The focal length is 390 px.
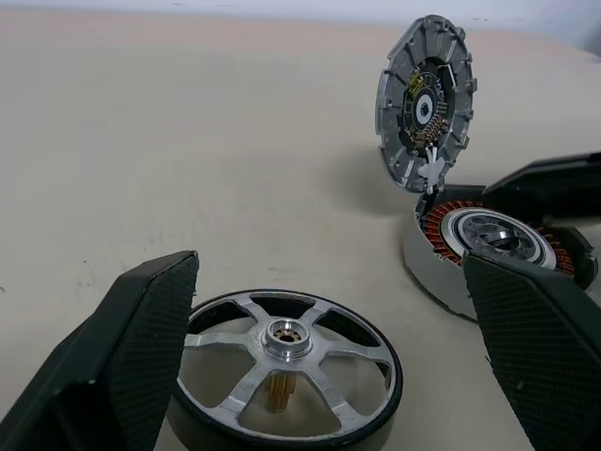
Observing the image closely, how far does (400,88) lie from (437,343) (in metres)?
0.124

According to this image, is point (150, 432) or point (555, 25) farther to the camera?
point (555, 25)

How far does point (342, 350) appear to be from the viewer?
0.459 feet

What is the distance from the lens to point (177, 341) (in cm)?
8.8

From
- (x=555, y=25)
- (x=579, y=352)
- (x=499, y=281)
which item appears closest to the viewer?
(x=579, y=352)

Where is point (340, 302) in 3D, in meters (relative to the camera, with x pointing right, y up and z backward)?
(0.020, -0.038, -0.189)

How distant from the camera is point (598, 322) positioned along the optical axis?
0.064 meters

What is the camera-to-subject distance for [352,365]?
161 mm

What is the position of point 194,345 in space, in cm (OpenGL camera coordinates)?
(-3.7, -4.2, -13.4)

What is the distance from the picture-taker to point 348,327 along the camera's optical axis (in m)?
0.163

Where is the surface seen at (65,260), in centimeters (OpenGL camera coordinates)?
(-11.9, -1.8, -19.4)

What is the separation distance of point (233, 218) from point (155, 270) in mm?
153

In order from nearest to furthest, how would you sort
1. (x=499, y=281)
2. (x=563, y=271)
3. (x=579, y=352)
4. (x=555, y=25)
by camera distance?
(x=579, y=352)
(x=499, y=281)
(x=563, y=271)
(x=555, y=25)

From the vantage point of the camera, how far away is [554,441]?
0.068 meters

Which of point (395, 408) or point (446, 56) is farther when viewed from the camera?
point (446, 56)

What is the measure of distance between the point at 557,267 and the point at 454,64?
0.123 metres

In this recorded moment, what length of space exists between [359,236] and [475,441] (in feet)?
0.401

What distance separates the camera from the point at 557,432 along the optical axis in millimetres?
68

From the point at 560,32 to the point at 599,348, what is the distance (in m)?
1.000

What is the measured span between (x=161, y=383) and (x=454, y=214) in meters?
0.187

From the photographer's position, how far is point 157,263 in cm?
8.7

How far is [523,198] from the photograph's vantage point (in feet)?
0.675

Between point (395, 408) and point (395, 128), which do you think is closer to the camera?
point (395, 408)
